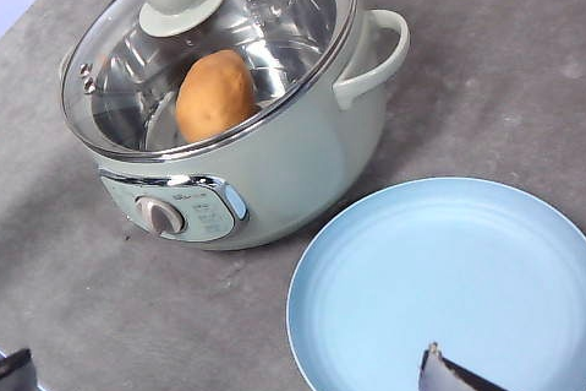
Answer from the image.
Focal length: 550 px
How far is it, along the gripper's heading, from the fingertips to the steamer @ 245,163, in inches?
It's 9.9 in.
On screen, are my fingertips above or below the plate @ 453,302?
The fingertips appear below the plate @ 453,302 in the image.
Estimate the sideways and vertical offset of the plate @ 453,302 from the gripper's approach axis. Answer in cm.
You'd move 15.5 cm to the right and 9.4 cm down.
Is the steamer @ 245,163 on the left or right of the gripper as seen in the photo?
Should be right.
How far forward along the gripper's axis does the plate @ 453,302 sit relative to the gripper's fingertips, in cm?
Estimated 22.9 cm.
